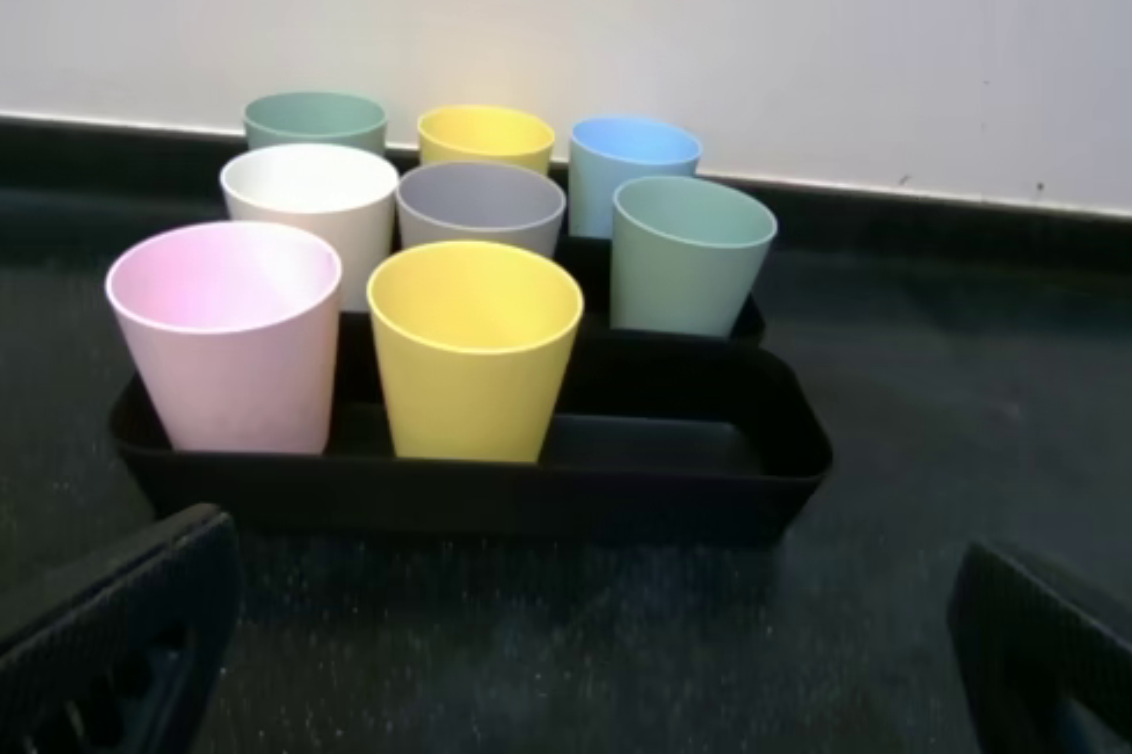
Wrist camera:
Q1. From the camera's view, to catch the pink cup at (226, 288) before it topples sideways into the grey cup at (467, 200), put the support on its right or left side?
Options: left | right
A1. right

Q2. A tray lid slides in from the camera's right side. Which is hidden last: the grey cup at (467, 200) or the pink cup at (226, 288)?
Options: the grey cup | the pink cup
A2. the pink cup

